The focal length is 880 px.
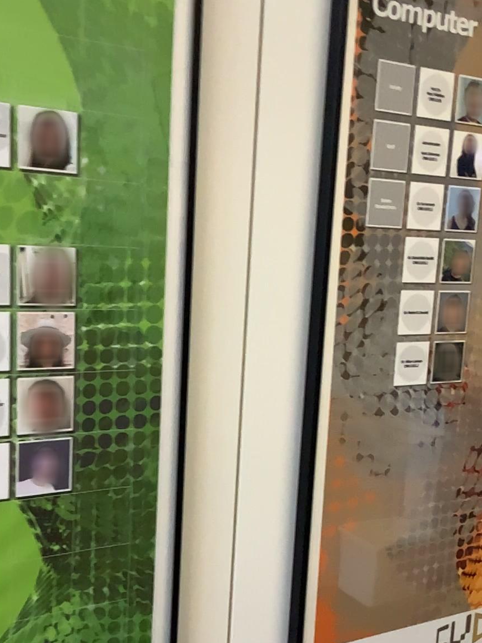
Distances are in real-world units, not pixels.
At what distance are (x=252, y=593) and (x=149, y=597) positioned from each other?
21cm

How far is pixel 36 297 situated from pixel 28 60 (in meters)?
0.29

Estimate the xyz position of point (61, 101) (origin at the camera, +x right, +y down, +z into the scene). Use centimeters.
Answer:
(-22, -27, 114)

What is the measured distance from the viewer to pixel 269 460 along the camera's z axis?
1.40 m

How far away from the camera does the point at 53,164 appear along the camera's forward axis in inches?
45.0

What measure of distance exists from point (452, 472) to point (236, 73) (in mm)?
808

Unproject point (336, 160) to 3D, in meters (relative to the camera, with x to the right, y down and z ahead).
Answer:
(0.15, -0.25, 1.37)

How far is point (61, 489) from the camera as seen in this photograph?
3.93 ft

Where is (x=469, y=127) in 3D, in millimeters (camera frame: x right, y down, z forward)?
(387, -328, 1506)

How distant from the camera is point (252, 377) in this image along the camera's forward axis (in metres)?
1.37

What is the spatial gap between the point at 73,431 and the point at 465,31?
899 mm

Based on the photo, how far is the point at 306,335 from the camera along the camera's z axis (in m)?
1.40

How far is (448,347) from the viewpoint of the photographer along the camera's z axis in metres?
1.55

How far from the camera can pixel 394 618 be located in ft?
5.12

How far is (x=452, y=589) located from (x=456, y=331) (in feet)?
1.64

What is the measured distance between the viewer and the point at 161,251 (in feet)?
4.05

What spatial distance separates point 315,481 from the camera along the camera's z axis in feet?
4.72

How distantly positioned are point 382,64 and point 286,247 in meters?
0.32
